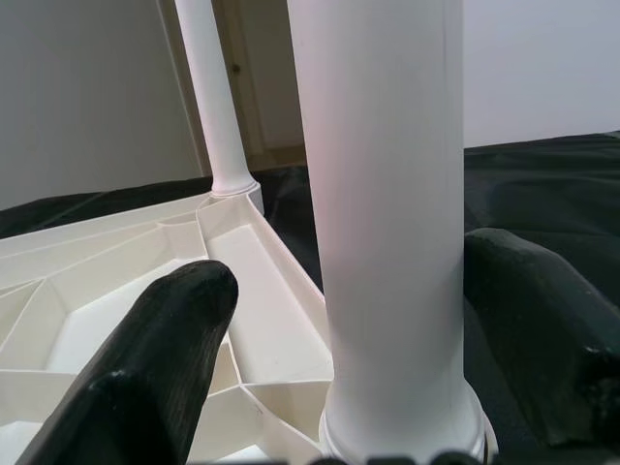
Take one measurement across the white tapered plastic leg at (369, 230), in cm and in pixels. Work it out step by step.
Actual size ≈ 3.2 cm
Endpoints: (317, 233), (462, 225)
Size in the image = √((462 − 317)² + (233 − 225)²) = 145 px
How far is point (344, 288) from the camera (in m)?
0.087
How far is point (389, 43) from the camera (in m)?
0.067
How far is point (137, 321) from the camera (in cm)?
6.7
